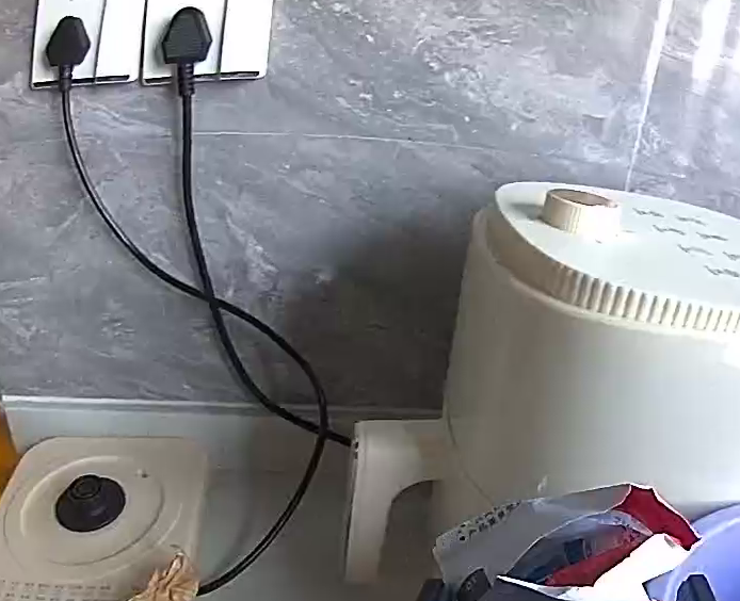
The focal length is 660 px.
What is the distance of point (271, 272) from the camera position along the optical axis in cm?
47.5

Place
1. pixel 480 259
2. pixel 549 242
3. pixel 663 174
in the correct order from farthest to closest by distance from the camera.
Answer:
pixel 663 174, pixel 480 259, pixel 549 242

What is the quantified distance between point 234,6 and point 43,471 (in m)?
0.357

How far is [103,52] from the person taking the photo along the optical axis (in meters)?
0.400

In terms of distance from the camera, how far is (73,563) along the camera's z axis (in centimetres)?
38.3

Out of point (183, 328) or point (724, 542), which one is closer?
point (724, 542)

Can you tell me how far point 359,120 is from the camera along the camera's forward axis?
433mm

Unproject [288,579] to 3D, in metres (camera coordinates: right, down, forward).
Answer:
(-0.062, 0.181, 0.412)

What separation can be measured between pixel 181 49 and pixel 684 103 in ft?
1.115

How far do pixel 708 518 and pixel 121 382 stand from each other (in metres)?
0.443

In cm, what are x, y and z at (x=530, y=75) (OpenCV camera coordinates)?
(9.8, -15.4, 41.6)

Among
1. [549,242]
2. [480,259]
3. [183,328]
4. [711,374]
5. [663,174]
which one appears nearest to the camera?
[711,374]

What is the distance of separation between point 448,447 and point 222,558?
19.5 centimetres

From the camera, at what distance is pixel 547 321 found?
0.249 m

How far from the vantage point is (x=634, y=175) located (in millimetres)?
439

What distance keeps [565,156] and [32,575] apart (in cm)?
45.7

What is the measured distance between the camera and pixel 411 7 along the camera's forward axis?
40.2 cm

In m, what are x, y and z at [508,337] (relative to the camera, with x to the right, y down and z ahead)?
(0.059, 0.015, 0.275)

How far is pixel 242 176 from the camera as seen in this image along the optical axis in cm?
44.8

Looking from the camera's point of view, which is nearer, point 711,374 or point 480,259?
point 711,374

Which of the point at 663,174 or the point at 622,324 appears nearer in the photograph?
the point at 622,324

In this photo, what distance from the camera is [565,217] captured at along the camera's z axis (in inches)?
11.54

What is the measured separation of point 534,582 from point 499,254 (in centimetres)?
19.9
